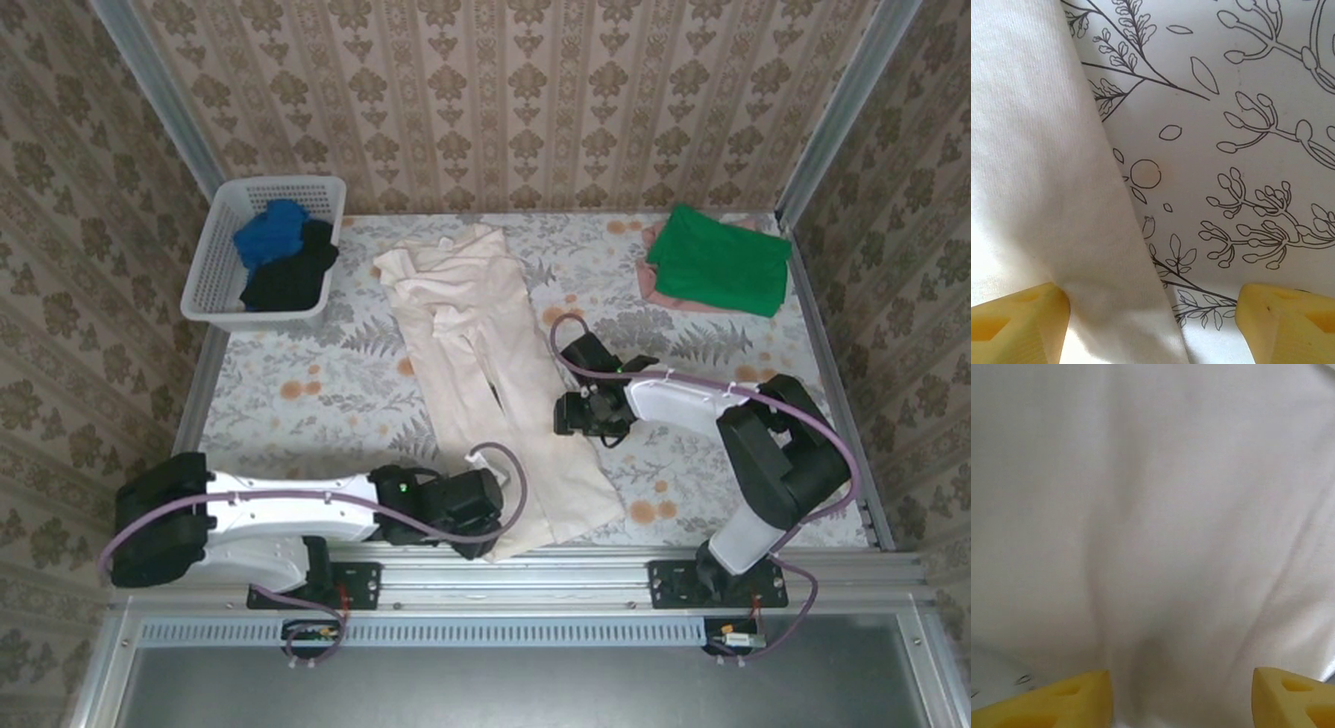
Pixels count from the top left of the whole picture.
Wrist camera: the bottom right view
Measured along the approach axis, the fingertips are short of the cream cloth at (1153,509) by 1.6 inches.
